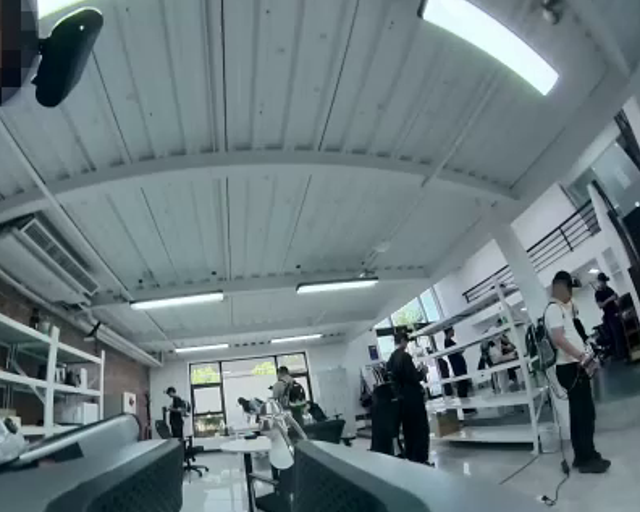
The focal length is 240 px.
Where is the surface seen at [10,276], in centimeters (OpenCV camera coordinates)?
(-305.4, -3.8, 123.6)

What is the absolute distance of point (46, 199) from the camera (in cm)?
113.4

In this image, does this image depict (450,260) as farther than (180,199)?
Yes

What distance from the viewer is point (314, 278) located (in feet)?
11.71

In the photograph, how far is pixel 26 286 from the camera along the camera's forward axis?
142.2 centimetres

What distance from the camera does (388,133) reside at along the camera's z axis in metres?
2.08

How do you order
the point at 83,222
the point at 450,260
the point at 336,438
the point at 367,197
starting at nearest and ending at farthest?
the point at 336,438
the point at 83,222
the point at 367,197
the point at 450,260

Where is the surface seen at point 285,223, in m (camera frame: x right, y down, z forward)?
(-0.352, -0.345, 2.627)

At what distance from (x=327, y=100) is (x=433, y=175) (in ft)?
3.80

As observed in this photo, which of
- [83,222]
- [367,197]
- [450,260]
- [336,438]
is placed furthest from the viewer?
[450,260]

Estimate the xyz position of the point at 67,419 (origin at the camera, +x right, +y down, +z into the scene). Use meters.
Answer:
(-2.444, 1.538, 1.194)

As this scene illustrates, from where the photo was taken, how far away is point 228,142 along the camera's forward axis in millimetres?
1722

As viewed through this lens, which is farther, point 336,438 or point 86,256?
point 86,256

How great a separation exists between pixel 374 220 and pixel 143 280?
2.93 meters

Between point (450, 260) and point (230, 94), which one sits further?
point (450, 260)

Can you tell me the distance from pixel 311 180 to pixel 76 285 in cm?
269.8

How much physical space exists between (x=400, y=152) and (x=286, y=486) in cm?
268.6

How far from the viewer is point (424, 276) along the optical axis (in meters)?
4.29

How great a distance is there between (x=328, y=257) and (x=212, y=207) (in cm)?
172.9

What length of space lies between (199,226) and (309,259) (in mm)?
1504

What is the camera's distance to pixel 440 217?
3.25 meters

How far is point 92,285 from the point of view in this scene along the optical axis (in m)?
2.00

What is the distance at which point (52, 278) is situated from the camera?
1.54m
